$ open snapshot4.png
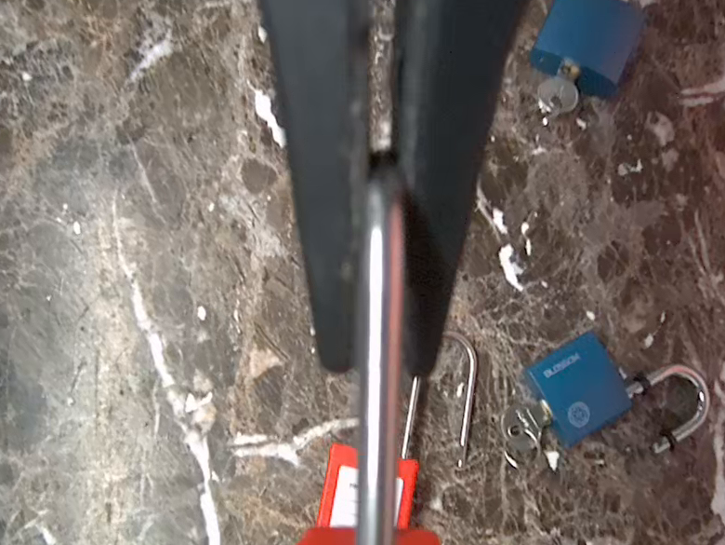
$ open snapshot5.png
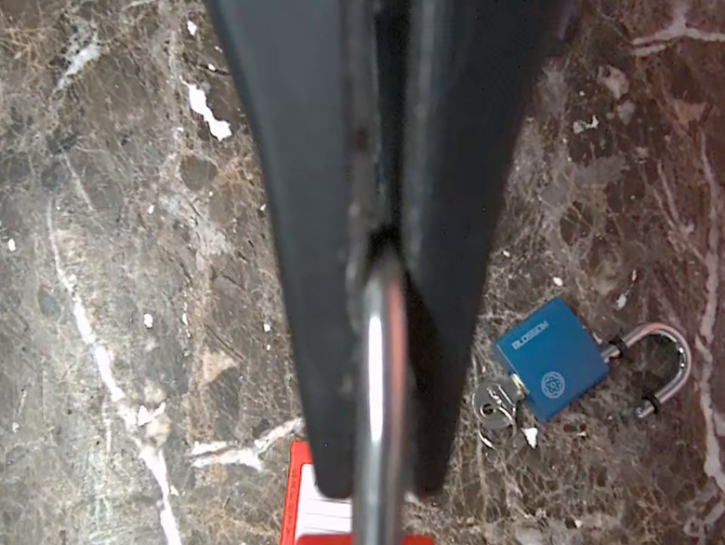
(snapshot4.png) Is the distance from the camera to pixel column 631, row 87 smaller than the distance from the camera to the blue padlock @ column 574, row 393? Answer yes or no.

no

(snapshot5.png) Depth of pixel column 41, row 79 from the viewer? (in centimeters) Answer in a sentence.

I'd say 31.2 cm.

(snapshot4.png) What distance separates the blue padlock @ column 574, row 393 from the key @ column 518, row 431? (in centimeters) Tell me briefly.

Roughly 2.9 cm in a straight line.

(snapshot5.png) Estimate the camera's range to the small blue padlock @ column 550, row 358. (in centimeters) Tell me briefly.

About 26.0 cm from the camera.

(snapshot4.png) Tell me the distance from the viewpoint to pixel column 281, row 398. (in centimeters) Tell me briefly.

Roughly 28.5 cm.

